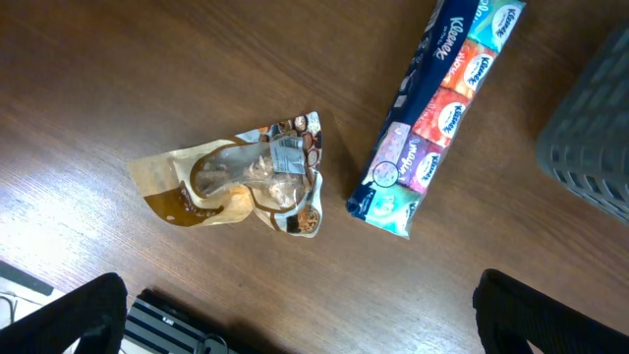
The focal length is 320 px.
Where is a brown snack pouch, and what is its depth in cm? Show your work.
Location: (248, 172)
Endpoints: (158, 215), (318, 172)
Span in the image = sqrt((318 - 158)^2 + (215 - 172)^2) = 166 px
Real span: about 17.7 cm
Distance from the camera = focal length * real span / span in the image = 320 * 17.7 / 166 = 34.1 cm
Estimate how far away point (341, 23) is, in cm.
36.7
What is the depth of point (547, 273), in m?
0.41
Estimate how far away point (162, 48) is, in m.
0.37
